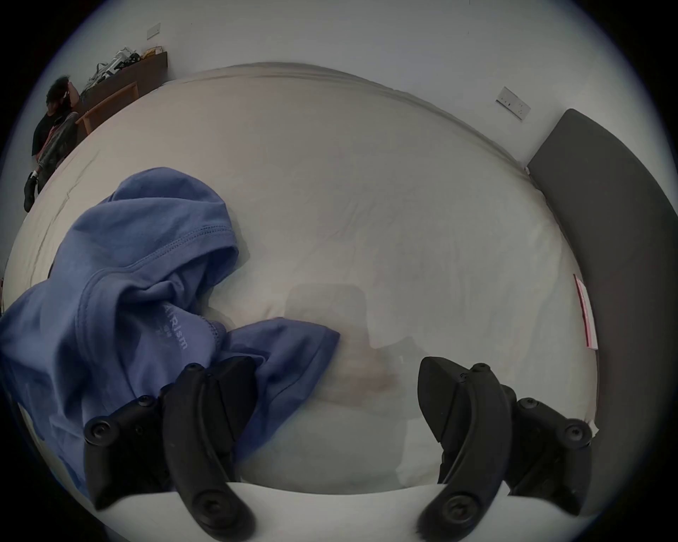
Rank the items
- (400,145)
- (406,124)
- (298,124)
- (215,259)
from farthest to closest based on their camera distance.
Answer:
(406,124), (400,145), (298,124), (215,259)

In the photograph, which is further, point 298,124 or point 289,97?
point 289,97

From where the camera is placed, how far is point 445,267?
17.1 cm

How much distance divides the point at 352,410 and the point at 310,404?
1.03 inches

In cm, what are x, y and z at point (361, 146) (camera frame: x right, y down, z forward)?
(3.1, -17.6, 24.6)

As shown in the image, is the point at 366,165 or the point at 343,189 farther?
the point at 366,165

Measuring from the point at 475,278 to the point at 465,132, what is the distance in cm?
70.7

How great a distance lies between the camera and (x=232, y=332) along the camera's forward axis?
10.7cm

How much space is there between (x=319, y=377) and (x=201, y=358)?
68 mm

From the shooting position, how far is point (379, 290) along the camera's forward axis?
145mm

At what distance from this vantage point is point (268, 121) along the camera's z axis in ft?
0.801

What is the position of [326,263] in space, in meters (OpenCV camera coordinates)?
(-0.009, -0.006, 0.147)

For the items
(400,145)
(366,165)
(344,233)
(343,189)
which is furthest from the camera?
(400,145)

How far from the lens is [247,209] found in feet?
0.513

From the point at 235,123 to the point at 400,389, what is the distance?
0.391 metres

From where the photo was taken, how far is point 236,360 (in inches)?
3.40

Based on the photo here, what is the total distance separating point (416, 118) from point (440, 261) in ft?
1.597

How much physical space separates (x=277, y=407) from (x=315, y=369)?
0.108 ft

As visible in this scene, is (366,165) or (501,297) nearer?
(501,297)

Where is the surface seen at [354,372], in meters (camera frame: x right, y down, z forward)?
(0.009, 0.063, 0.115)

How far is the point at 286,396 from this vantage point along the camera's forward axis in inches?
3.80

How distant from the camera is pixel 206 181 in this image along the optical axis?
0.536 feet

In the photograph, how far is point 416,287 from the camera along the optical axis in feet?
0.505
